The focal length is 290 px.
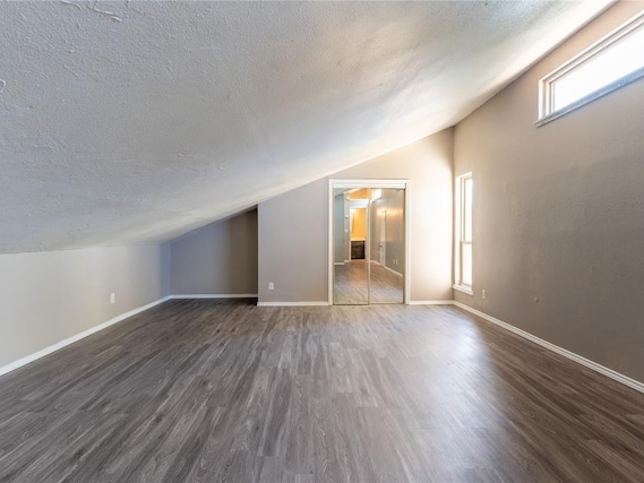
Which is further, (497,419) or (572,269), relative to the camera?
(572,269)

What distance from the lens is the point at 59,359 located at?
267cm

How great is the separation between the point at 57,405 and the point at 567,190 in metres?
4.60

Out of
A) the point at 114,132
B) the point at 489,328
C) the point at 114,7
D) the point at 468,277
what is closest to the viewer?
the point at 114,7

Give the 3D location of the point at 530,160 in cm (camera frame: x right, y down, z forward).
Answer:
(234, -92, 339)

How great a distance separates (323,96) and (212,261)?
4.50 meters

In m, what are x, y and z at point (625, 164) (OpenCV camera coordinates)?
(2.38, -0.61, 2.39)

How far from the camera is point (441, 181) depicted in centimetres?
498

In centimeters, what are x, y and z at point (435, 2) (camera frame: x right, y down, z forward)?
(49, -105, 130)

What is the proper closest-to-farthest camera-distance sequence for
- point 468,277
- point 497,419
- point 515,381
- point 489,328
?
point 497,419 < point 515,381 < point 489,328 < point 468,277

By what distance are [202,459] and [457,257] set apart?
4.57m

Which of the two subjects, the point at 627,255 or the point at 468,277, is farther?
the point at 468,277

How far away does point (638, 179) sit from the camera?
7.55 ft

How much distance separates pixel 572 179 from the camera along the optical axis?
9.41 ft

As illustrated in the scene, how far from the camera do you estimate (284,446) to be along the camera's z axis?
62.6 inches

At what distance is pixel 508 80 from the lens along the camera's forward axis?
11.7 ft

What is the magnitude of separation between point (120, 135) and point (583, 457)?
276cm

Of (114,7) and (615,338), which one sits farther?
(615,338)

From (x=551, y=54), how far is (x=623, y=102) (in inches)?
41.5

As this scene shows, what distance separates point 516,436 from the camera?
5.62 ft

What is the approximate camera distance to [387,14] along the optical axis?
121cm

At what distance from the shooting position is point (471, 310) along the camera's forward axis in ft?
14.6

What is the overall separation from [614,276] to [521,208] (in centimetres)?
124
